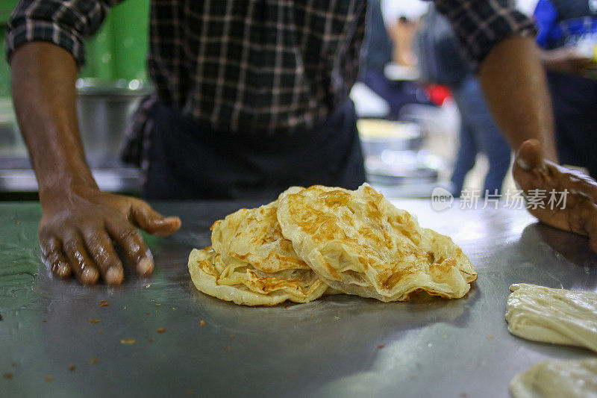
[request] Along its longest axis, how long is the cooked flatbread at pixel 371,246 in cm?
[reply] It comes to about 20.0 centimeters.
